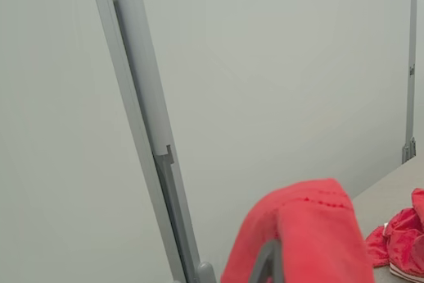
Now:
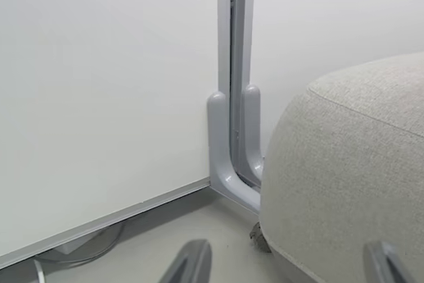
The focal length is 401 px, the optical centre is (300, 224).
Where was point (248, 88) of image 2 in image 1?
[200, 266]
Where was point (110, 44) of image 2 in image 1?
out of view
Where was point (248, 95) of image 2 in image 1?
[201, 271]
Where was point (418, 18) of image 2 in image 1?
[340, 147]
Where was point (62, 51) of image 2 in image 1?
out of view
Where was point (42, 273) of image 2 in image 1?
out of view
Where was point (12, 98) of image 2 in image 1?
out of view
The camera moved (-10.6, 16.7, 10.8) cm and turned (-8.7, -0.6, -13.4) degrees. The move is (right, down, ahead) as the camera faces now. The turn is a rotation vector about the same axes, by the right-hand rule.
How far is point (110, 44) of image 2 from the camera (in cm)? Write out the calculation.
Match in image 1: out of view, so can't triangulate
Depth by eye ~ 53.3 cm
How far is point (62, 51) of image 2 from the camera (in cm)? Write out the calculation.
Match in image 1: out of view, so can't triangulate
Depth by eye ~ 49.3 cm
